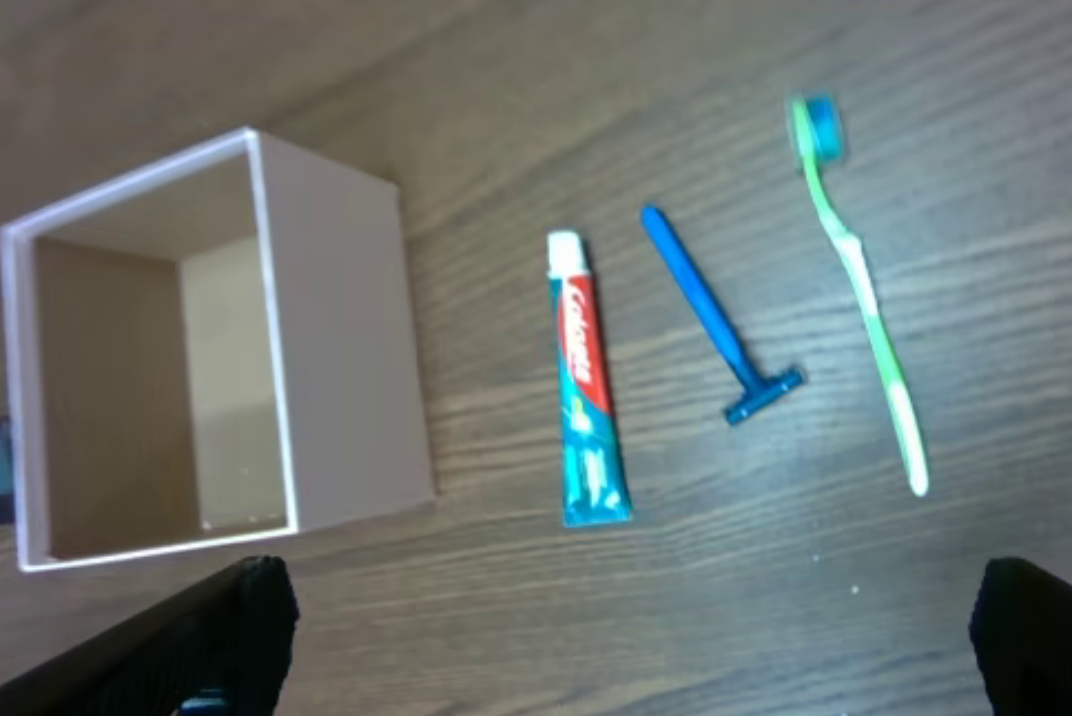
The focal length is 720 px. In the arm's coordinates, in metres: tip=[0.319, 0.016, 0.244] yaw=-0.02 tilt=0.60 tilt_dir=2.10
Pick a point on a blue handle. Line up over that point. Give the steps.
Blue handle: at (656, 222)
Where the gripper would land: (809, 455)
Offset right in the picture ≈ -0.071 m
Offset up in the picture ≈ 0.113 m
Picture right, in the arm's axes = (cos(yaw), sin(yaw)) = (cos(-0.02), sin(-0.02)) = (1.000, -0.020)
Picture up, in the arm's axes = (-sin(yaw), cos(yaw)) = (0.020, 1.000)
Move = offset right * picture right + offset up * picture up = -0.071 * (1.000, -0.020) + 0.113 * (0.020, 1.000) = (-0.069, 0.114) m
Goal = tip + move = (0.319, 0.016) + (-0.069, 0.114) = (0.250, 0.130) m
Length of the move = sqrt((-0.069)^2 + 0.114^2) = 0.133 m
Already lined up (within 0.02 m)? 0.133 >= 0.02, so no
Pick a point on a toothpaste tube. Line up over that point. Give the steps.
Toothpaste tube: at (596, 497)
Where the gripper would land: (809, 455)
Offset right in the picture ≈ -0.101 m
Offset up in the picture ≈ -0.023 m
Picture right, in the arm's axes = (cos(yaw), sin(yaw)) = (cos(-0.02), sin(-0.02)) = (1.000, -0.020)
Picture up, in the arm's axes = (-sin(yaw), cos(yaw)) = (0.020, 1.000)
Move = offset right * picture right + offset up * picture up = -0.101 * (1.000, -0.020) + (-0.023) * (0.020, 1.000) = (-0.101, -0.021) m
Goal = tip + move = (0.319, 0.016) + (-0.101, -0.021) = (0.218, -0.005) m
Length of the move = sqrt((-0.101)^2 + (-0.021)^2) = 0.103 m
Already lined up (within 0.02 m)? 0.103 >= 0.02, so no
